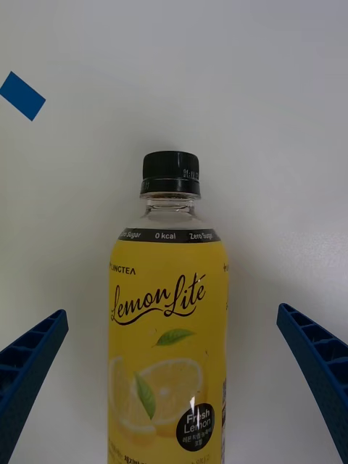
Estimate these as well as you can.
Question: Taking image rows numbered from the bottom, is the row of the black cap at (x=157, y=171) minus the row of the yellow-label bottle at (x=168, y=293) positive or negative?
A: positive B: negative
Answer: A: positive

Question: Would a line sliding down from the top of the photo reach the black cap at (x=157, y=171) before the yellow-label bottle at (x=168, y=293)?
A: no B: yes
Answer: B: yes

